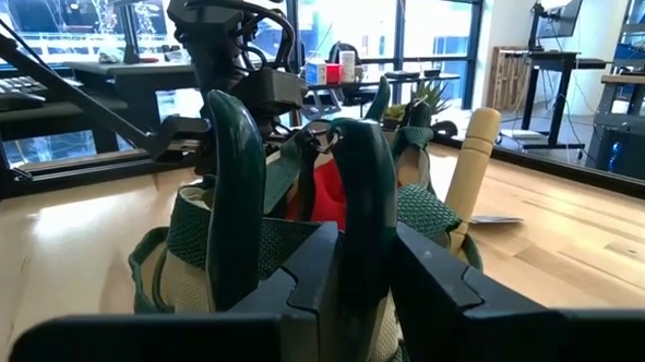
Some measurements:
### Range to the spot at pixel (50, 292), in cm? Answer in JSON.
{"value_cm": 29.1}

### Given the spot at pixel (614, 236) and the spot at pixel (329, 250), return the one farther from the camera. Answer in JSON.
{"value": "spot at pixel (614, 236)"}

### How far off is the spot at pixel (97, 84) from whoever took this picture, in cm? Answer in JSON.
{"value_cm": 96.5}

